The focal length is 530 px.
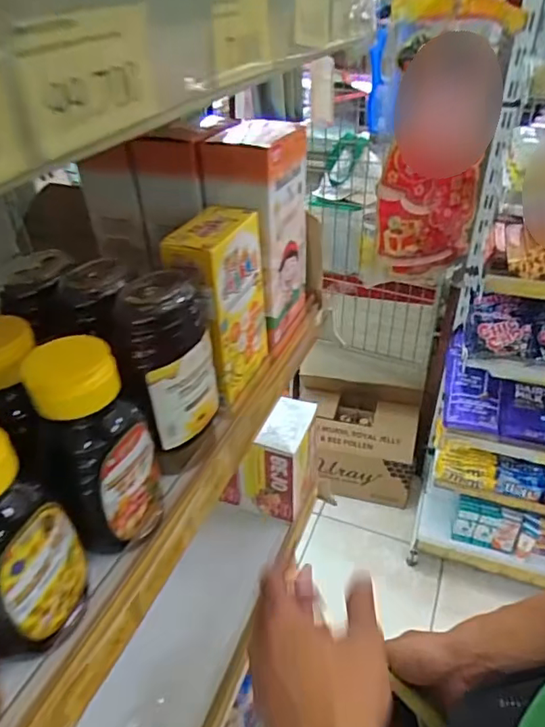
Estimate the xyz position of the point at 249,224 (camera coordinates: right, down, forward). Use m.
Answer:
(-0.015, -0.090, 0.342)

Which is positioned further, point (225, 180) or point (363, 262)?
point (363, 262)

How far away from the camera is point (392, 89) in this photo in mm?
1301

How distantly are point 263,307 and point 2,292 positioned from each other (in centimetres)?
17.3

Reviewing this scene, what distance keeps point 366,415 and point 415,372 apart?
231mm

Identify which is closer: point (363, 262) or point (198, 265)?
point (198, 265)

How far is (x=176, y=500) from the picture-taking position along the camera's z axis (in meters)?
0.314

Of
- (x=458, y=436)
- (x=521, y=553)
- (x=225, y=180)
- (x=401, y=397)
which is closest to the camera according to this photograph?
(x=225, y=180)

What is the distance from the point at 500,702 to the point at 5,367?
452mm

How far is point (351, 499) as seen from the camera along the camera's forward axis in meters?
1.790

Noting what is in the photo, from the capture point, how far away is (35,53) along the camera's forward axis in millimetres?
118

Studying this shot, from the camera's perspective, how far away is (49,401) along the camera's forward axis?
0.234 m

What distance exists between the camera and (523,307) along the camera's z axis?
1224 millimetres

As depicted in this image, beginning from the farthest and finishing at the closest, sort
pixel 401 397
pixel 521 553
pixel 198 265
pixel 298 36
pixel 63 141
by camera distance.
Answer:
pixel 401 397, pixel 521 553, pixel 198 265, pixel 298 36, pixel 63 141

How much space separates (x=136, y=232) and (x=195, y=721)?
400mm

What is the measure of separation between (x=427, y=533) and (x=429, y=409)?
1.451 feet

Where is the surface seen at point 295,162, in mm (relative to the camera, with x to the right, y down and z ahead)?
(17, -144, 378)

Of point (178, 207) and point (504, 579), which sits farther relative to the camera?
point (504, 579)

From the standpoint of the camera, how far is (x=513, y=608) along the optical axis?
49.3 cm

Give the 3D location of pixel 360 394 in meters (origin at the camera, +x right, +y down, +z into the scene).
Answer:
(0.328, 0.114, 1.959)

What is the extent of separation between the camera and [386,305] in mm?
1647

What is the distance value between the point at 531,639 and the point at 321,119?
1145 millimetres

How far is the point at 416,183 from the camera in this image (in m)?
1.229
